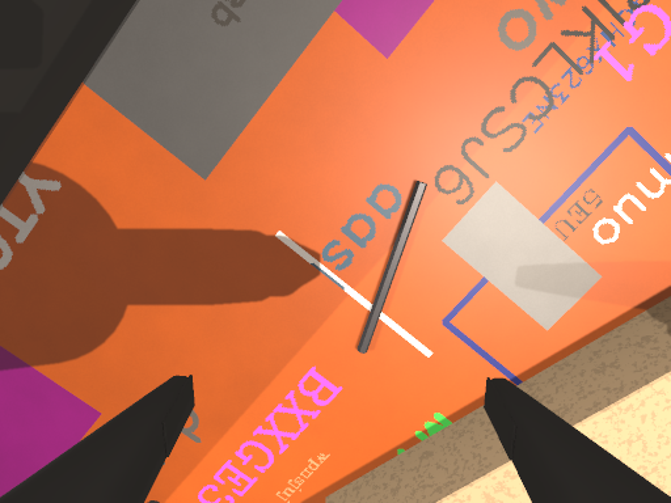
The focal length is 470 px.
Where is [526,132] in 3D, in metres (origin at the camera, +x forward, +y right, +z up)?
(0.204, 0.082, 0.051)

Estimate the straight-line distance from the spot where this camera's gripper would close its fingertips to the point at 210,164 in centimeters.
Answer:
13.0

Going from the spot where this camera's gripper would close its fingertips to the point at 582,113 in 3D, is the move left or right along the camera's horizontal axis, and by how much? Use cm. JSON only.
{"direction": "right", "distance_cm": 10.5}

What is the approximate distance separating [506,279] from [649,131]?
0.285 feet

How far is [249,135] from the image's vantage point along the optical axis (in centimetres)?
20.4

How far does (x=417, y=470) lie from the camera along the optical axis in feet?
0.74

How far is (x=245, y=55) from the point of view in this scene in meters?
0.20

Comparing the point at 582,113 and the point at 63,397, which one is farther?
the point at 63,397

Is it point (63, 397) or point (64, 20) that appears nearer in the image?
point (63, 397)

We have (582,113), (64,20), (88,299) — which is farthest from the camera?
(64,20)

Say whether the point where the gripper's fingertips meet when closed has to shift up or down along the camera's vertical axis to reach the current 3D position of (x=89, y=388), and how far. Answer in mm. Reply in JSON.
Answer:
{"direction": "down", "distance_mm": 34}

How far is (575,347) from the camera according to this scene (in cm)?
22.9

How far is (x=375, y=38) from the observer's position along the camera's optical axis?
195 mm

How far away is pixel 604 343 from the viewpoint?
221 millimetres

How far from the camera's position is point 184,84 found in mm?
199

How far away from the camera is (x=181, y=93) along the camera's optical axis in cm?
20.0

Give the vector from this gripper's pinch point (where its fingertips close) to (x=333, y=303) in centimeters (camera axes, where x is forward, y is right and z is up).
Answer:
(10.8, -0.2, 1.0)

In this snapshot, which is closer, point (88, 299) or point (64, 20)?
point (88, 299)

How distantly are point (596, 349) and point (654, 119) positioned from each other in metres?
0.10

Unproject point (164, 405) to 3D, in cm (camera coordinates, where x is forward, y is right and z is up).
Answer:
(10.0, -3.6, -3.3)

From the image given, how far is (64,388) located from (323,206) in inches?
6.22

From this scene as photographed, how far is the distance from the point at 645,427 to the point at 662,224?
8.9 cm

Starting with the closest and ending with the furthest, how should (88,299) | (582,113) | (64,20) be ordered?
(582,113) < (88,299) < (64,20)

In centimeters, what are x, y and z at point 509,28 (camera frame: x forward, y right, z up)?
(19.3, 7.1, 9.2)

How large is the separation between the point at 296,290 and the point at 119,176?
0.307 feet

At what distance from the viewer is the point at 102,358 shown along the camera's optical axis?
0.23 meters

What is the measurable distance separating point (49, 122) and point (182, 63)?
0.54 meters
